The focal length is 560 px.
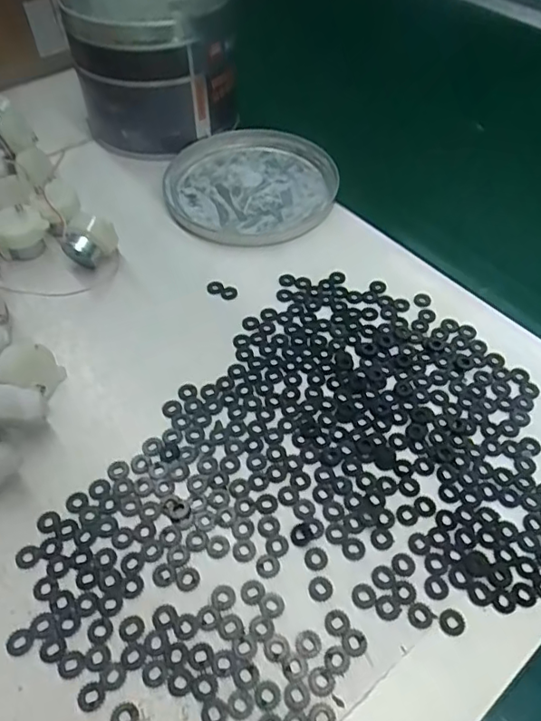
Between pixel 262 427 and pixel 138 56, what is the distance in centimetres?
29.3

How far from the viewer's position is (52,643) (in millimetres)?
235

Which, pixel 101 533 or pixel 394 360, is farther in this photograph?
pixel 394 360

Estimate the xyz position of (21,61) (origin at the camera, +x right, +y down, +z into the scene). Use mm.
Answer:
(-227, -273, 511)

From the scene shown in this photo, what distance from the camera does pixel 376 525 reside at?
26.7cm

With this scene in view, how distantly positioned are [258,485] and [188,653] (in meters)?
0.08

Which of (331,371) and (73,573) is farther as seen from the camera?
(331,371)

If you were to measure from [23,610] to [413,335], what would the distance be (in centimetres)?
25.0

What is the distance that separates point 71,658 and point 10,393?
125mm

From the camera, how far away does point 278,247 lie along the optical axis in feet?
1.28

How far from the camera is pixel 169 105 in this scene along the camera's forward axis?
418 mm

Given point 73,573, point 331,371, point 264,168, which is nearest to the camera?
point 73,573

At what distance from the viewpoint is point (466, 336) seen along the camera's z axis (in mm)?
338

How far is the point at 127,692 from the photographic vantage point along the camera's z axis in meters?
0.23

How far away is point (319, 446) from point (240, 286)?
0.417ft

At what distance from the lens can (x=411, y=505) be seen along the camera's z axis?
0.27 meters

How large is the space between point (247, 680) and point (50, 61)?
21.66 inches

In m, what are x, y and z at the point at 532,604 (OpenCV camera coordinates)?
(0.115, 0.108, 0.245)

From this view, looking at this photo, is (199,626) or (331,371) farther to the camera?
(331,371)

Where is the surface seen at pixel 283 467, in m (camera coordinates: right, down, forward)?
(0.007, 0.055, 0.287)

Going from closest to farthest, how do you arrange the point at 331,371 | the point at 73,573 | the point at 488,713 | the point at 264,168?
the point at 488,713 < the point at 73,573 < the point at 331,371 < the point at 264,168

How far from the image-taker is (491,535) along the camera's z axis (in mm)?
264

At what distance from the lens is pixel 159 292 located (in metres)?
0.36
